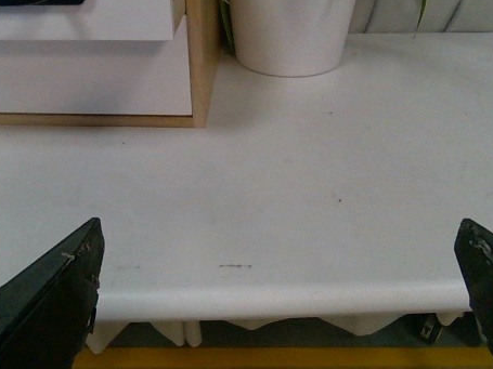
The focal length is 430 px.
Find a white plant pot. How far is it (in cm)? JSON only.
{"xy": [292, 13], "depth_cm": 48.4}
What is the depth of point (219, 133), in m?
0.428
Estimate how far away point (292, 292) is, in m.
0.266
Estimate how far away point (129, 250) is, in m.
0.298
